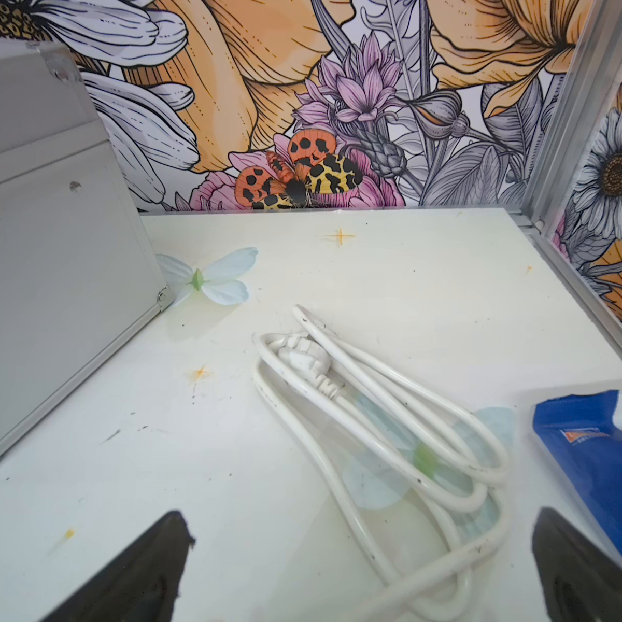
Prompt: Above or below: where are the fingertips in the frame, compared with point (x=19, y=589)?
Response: Above.

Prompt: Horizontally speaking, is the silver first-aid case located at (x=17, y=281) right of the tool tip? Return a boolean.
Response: False

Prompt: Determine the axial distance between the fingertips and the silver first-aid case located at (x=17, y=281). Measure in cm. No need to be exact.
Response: 11 cm.

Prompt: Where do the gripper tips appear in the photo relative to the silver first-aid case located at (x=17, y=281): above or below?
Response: Below.

